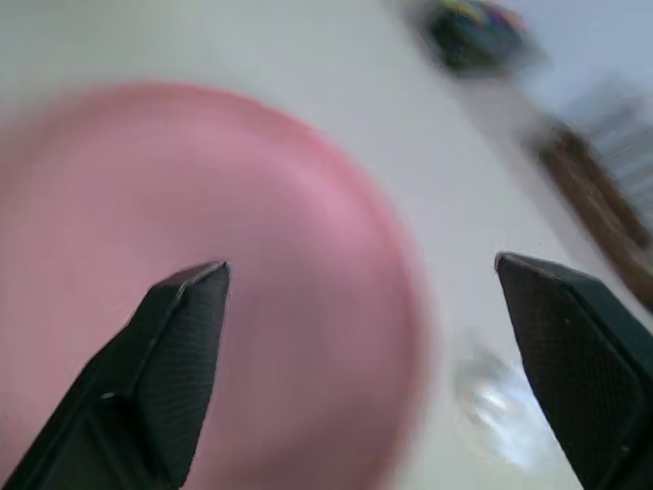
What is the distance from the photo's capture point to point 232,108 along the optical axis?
214 millimetres

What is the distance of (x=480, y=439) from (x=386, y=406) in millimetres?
76

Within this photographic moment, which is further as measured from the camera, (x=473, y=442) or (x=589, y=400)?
(x=473, y=442)

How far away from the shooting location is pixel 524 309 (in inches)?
3.48

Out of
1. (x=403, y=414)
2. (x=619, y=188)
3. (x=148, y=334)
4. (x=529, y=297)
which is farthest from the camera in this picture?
(x=619, y=188)

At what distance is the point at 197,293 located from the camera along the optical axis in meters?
0.08

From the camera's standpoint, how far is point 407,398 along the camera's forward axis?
7.25 inches

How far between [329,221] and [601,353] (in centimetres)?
17.4

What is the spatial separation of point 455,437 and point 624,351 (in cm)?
17.5

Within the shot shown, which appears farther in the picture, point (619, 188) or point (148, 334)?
point (619, 188)

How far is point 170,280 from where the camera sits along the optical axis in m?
0.08

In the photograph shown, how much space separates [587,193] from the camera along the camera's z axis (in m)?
0.46

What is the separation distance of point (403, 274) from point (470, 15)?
37.1 centimetres

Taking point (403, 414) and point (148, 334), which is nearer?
point (148, 334)

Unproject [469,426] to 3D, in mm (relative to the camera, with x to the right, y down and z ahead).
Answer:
(80, 98, 218)

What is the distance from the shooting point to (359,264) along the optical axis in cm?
22.5

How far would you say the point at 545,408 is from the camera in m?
0.08

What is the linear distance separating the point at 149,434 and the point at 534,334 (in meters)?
0.07

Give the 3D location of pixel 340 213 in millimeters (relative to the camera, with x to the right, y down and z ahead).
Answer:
(10, -18, 232)

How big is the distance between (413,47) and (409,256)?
28.3cm

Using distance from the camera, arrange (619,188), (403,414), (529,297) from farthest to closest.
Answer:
(619,188), (403,414), (529,297)

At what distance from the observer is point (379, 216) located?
9.13 inches

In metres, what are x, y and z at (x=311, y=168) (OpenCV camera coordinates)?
(-0.006, -0.044, 0.231)
